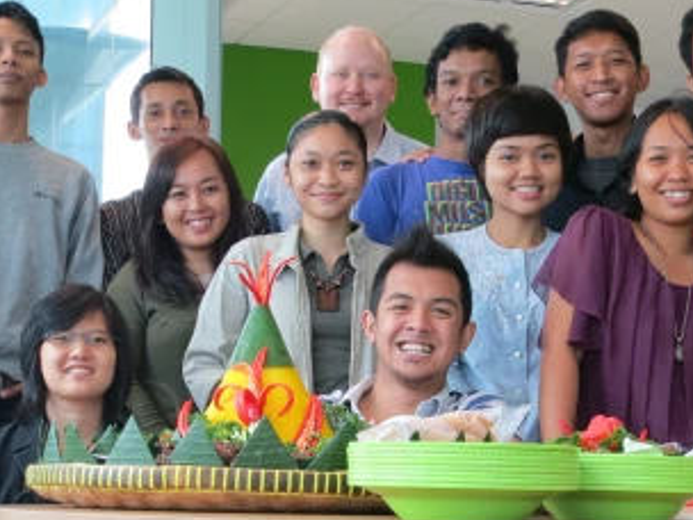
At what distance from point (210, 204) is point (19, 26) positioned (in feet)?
2.49

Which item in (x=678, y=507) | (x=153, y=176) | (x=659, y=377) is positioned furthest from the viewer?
(x=153, y=176)

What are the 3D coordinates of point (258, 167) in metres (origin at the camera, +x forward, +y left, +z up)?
(8.34, 0.48, 0.50)

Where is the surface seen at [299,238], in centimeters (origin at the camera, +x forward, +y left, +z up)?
(283, 9, 4)

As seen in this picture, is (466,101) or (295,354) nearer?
(295,354)

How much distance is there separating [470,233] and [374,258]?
0.18 metres

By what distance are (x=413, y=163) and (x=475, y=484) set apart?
80.4 inches

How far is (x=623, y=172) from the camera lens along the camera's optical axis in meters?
2.74

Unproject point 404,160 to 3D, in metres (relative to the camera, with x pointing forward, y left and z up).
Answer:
(3.32, -0.13, 0.21)

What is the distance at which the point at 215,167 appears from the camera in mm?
2993

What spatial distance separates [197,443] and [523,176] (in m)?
1.47

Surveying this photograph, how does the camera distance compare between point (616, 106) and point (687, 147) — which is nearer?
point (687, 147)

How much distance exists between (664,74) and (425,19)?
1.64m

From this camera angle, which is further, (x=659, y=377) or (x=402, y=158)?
(x=402, y=158)

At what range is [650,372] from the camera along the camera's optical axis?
2.42 meters

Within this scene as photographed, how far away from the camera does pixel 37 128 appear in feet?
16.7

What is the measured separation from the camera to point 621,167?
106 inches

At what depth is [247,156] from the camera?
328 inches

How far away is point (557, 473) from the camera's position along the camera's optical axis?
4.21ft

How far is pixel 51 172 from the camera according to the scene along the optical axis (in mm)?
3409

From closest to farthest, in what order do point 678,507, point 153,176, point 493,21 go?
point 678,507 < point 153,176 < point 493,21

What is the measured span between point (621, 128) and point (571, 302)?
831mm

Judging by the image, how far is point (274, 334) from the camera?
66.7 inches
